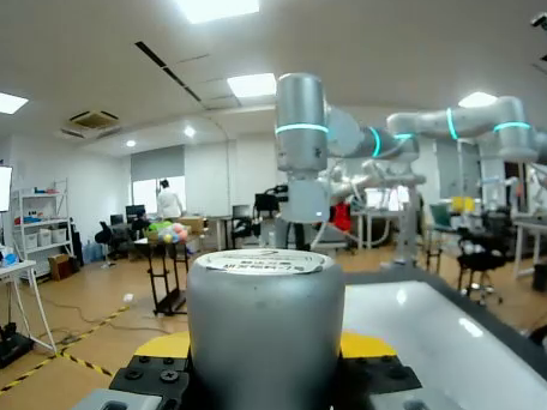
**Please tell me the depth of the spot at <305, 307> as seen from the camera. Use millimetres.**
~64 millimetres

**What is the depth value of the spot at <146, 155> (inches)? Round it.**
~199 inches

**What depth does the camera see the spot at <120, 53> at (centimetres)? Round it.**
~185 centimetres

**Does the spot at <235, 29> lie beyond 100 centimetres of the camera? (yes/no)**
Yes

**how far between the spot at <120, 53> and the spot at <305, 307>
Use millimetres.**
~2812 millimetres

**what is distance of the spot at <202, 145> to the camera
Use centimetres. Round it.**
~498 centimetres

